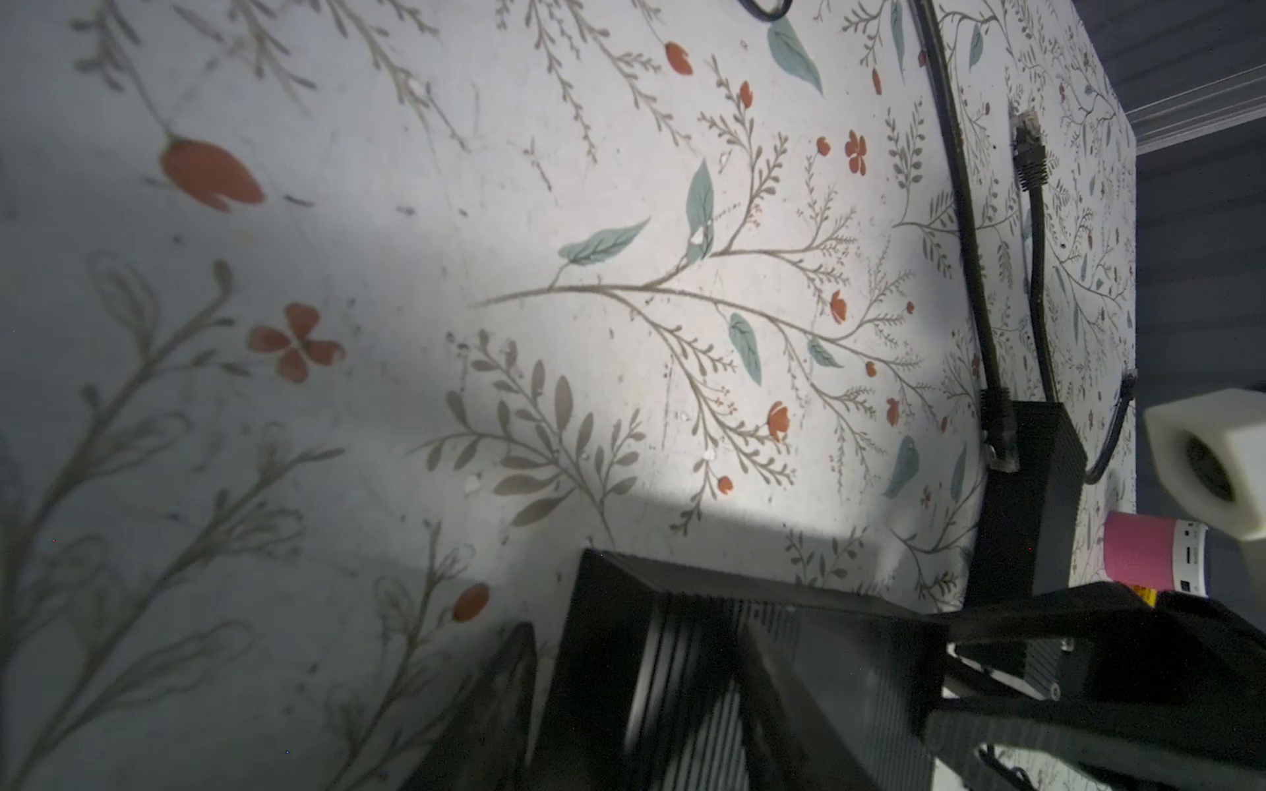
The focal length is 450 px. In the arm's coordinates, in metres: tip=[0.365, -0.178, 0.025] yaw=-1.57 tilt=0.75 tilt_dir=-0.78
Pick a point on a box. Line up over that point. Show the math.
Box: pixel (684, 658)
Spot straight below the gripper: (629, 652)
Gap right in the image ≈ 0.006 m
Gap up in the image ≈ 0.002 m
Image right, in the arm's axes = (cos(yaw), sin(yaw)) = (cos(-1.57), sin(-1.57)) = (0.001, -1.000)
Image up, in the arm's axes = (-sin(yaw), cos(yaw)) = (1.000, 0.001)
Move = gap right × image right + gap up × image up = 0.006 × (0.001, -1.000) + 0.002 × (1.000, 0.001) = (0.002, -0.006) m
Goal = tip + move = (0.365, -0.178) + (0.002, -0.006) = (0.367, -0.184) m
Distance to move = √(0.002² + (-0.006)²) = 0.006 m
Already lined up (within 0.02 m)? 0.006 < 0.02, so yes
